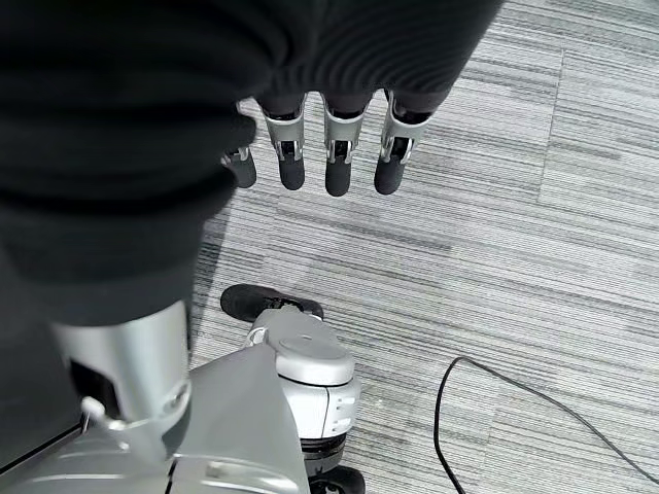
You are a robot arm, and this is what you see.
which of the surface at (607, 288) and the surface at (379, 82) does the camera see from farther away
=> surface at (607, 288)
How far from the surface at (573, 202) is the surface at (199, 319) (cm)?
=> 71.3
What's the depth of the surface at (199, 319) in this frame (cm)?
=> 60.9
Distance of the surface at (567, 256) from the lens (cm)?
=> 58.4
What's the z-distance of the surface at (483, 400) from the camera (cm)?
=> 57.3
